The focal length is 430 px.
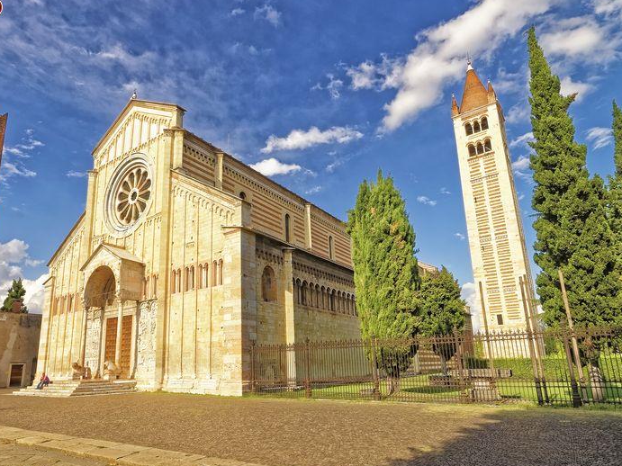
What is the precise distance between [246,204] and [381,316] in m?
7.83

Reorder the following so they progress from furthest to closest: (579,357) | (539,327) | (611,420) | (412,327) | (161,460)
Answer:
(539,327)
(412,327)
(579,357)
(611,420)
(161,460)

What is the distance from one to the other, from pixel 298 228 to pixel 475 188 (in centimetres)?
2039

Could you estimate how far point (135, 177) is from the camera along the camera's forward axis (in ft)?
81.5

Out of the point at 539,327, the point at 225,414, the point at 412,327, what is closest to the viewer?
the point at 225,414

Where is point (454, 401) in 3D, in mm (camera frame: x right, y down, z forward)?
(4502, 5388, 14339)

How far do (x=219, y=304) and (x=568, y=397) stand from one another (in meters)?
13.4

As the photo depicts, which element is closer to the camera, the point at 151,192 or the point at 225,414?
the point at 225,414

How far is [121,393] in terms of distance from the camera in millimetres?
19333

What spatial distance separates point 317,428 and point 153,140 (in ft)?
64.6

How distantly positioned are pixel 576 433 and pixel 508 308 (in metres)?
31.7

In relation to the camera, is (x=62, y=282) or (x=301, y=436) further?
(x=62, y=282)

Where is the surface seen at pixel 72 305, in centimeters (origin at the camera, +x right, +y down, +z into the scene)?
(-1471, 447, 2511)

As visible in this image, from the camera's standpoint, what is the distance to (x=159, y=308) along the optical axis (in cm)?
2050

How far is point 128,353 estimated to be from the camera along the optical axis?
70.7ft

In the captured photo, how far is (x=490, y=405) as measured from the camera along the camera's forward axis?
13424mm

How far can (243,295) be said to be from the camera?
18.6 meters

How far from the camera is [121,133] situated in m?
26.3

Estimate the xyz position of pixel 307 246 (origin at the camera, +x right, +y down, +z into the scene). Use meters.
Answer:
(-0.37, 0.97, 32.21)

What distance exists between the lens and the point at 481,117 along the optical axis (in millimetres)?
45454

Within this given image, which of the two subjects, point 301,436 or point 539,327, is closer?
point 301,436

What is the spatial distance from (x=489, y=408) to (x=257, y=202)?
18633 mm

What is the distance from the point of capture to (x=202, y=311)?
19484 millimetres
